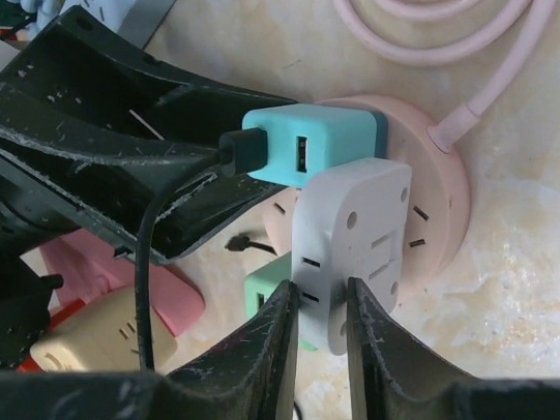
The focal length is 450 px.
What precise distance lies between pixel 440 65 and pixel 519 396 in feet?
0.611

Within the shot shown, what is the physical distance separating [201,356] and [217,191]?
12.7cm

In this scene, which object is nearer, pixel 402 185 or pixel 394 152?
pixel 402 185

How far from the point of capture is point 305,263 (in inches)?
5.48

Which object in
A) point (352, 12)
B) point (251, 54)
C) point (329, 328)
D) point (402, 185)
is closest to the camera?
point (329, 328)

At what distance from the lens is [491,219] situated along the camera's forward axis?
0.193 m

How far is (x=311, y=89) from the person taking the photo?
0.236 m

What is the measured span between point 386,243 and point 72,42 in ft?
0.569

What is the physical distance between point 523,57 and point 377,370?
15.0cm

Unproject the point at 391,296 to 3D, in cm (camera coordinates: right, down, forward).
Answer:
(4.6, 3.5, 17.8)

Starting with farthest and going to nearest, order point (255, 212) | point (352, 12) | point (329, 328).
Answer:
point (255, 212)
point (352, 12)
point (329, 328)

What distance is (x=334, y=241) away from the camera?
13.2cm

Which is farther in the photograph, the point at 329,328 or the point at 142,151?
the point at 142,151

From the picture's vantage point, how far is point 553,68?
16.4 cm

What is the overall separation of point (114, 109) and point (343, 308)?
0.163 meters

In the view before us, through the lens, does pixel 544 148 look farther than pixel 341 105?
No

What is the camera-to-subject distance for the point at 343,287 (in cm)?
14.1

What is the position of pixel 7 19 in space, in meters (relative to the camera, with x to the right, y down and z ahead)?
(-0.184, -0.130, 0.335)

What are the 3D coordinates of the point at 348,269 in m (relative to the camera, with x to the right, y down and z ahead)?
(0.022, 0.019, 0.142)

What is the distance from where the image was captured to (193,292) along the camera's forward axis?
335 millimetres

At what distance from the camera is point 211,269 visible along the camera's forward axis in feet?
1.055

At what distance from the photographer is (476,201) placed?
0.195 m

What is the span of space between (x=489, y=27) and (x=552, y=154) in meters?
0.058
